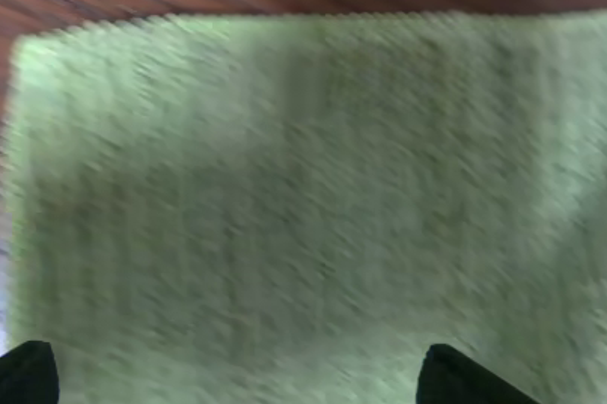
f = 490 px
Q1. Whether the small light-green terry cloth at (321, 193) is to the gripper's right.
A1. yes

Q2. Would the gripper still be short of the small light-green terry cloth at (321, 193) after advancing 1 centimetre in the direction it points?
A2. yes

